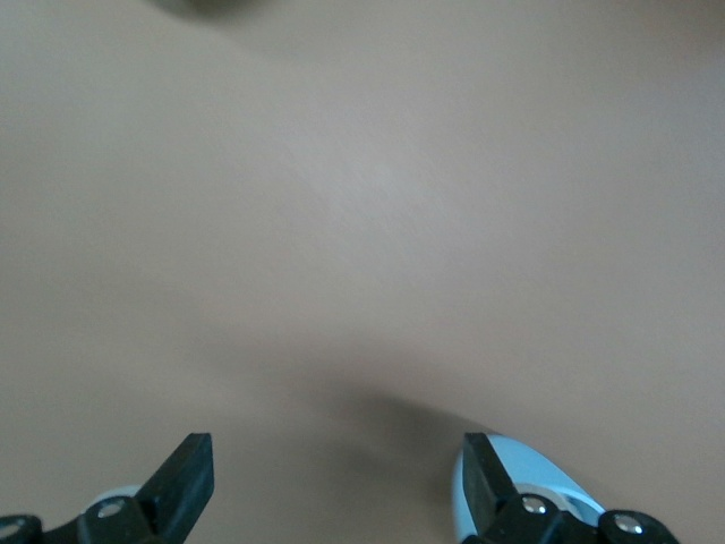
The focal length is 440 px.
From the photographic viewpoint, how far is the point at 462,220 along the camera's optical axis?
0.314 meters

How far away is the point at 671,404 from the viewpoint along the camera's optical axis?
31.0 cm

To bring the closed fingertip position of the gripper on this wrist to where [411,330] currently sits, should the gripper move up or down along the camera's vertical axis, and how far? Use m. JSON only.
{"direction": "up", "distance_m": 0.024}

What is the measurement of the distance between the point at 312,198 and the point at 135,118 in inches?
5.70

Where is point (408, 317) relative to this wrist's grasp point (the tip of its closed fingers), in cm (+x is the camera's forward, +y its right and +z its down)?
(15.2, 4.1, -3.3)

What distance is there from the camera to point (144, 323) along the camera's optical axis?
32.3cm

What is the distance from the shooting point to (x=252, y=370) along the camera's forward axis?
320 millimetres

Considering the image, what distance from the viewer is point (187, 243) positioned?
1.053ft

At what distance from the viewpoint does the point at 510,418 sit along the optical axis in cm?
31.4

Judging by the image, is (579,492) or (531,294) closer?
(579,492)

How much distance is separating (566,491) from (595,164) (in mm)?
218

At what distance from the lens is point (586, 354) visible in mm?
312

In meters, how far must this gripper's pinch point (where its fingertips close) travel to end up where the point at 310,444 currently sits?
0.169

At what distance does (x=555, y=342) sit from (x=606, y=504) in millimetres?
122

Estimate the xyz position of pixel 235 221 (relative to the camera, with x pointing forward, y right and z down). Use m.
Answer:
(0.320, -0.096, -0.040)

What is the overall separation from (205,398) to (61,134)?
0.224m

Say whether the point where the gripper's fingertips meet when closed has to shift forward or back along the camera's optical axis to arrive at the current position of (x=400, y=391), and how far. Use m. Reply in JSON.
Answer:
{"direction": "forward", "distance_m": 0.152}

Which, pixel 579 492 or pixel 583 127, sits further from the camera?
pixel 583 127

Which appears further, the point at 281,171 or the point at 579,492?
the point at 281,171

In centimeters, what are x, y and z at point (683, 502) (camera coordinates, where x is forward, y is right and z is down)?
(31.0, 22.6, 16.1)

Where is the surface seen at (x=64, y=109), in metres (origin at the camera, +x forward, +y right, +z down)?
(0.324, -0.225, -0.124)

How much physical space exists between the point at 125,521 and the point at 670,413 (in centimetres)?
34.6

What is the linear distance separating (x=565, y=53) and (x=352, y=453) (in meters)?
0.325

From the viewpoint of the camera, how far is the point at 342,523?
320 mm

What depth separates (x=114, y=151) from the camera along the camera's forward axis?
32.2 cm
